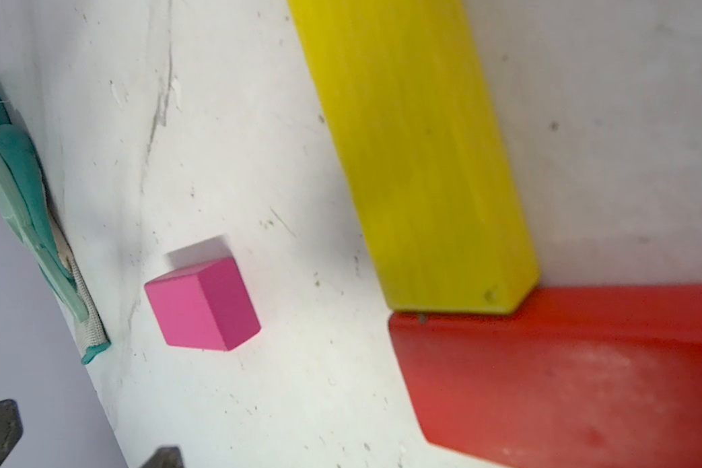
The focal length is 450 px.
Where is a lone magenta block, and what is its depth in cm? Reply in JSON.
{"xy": [204, 305], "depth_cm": 15.8}
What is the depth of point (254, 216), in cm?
14.7
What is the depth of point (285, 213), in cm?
13.5
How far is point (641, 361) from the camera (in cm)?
6.4
